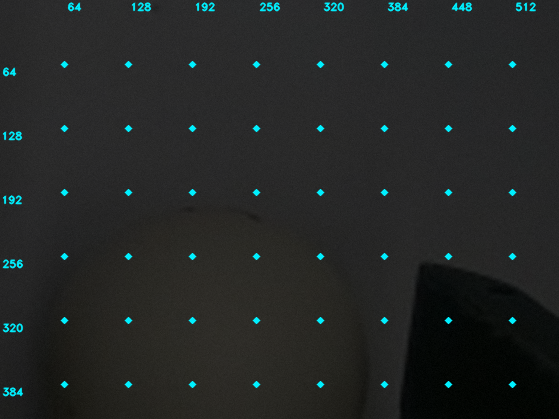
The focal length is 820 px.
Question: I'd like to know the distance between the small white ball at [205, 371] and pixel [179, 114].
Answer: 5.6 cm

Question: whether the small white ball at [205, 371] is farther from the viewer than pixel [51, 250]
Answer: no

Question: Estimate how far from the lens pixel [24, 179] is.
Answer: 12.6 cm

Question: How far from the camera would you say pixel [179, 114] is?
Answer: 13.1 cm

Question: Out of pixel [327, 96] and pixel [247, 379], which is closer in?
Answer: pixel [247, 379]

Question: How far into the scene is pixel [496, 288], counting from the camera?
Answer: 9.3 cm

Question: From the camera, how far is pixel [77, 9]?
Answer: 13.2 cm

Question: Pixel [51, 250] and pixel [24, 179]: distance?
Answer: 1.2 cm

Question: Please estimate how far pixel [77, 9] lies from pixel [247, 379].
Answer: 7.4 cm

